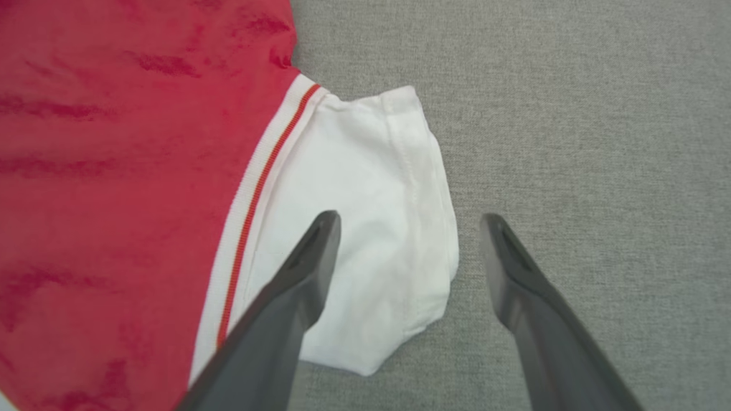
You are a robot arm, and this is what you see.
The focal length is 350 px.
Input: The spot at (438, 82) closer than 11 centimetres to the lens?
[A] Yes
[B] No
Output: [B]
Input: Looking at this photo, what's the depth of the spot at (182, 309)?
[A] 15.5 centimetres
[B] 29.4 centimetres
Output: [A]
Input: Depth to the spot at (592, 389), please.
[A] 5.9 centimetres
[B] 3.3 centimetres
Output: [A]
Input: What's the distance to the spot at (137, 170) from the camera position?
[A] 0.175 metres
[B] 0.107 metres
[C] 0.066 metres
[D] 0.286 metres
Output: [A]
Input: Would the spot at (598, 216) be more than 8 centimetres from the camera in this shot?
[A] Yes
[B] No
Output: [A]
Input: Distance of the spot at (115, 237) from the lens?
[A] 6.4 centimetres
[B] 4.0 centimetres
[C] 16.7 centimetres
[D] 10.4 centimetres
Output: [C]
